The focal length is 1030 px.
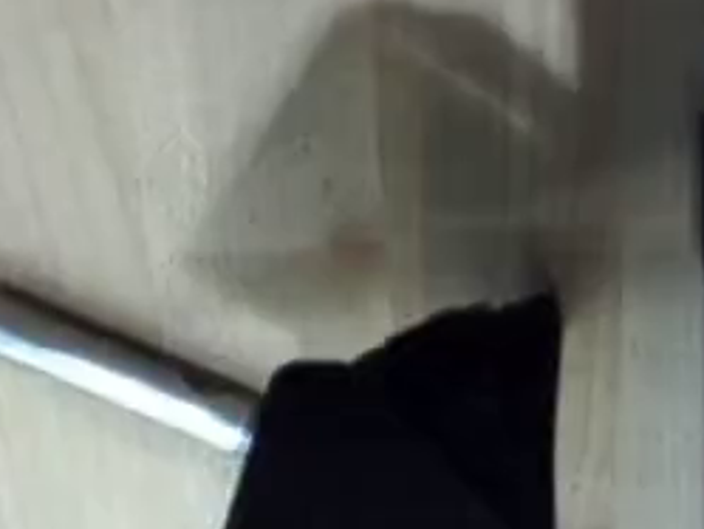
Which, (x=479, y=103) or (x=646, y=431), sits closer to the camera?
(x=479, y=103)

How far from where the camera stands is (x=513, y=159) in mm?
192

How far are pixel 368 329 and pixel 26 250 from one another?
0.217 feet

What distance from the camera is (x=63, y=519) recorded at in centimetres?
23.6

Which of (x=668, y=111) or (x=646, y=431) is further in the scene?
(x=646, y=431)

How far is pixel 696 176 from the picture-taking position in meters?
0.19

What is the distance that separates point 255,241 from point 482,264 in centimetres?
4.4

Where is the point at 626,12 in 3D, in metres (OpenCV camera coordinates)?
(0.049, -0.045, 0.179)

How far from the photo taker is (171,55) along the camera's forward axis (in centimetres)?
19.4

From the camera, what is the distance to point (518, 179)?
19.3 cm

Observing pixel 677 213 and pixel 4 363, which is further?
pixel 4 363

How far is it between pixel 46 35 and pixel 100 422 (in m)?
0.08

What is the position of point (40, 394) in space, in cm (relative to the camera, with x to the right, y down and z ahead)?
(-6.1, 2.6, 22.5)

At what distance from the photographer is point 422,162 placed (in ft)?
0.64

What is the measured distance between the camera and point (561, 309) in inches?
7.96

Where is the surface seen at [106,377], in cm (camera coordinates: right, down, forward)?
(-4.5, 2.1, 21.1)

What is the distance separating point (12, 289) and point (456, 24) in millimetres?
101

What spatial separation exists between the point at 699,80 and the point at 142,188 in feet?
0.35

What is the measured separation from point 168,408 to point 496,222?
7.3cm

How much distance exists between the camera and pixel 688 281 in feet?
0.65

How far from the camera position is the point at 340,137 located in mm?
195
